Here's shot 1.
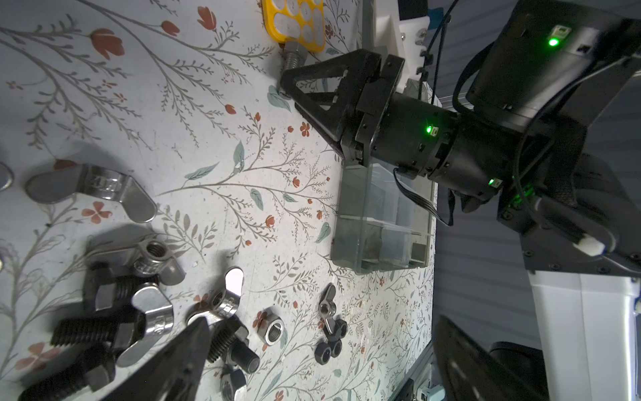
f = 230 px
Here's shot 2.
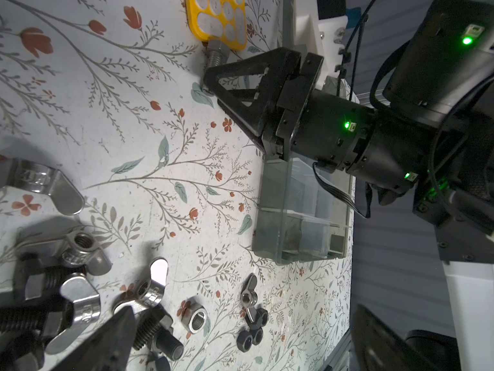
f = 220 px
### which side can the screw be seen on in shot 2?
left

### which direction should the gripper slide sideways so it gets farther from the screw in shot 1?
right

